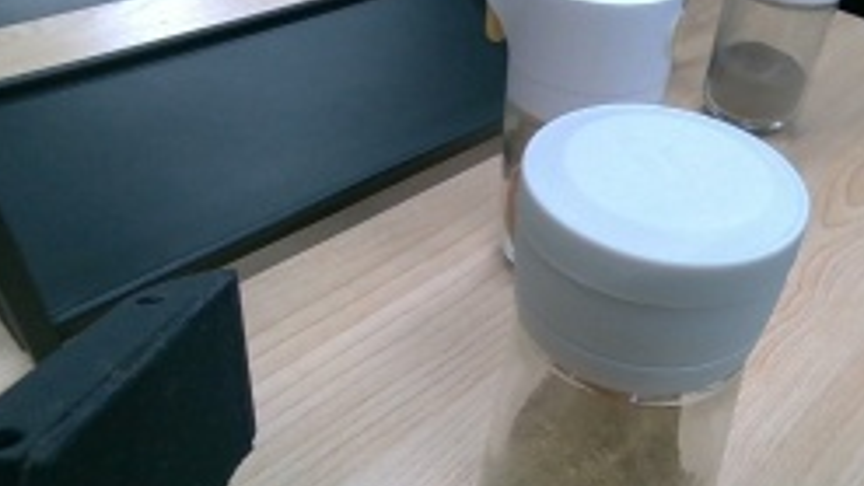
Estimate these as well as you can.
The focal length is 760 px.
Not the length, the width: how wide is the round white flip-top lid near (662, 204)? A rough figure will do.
Something like 0.06 meters.

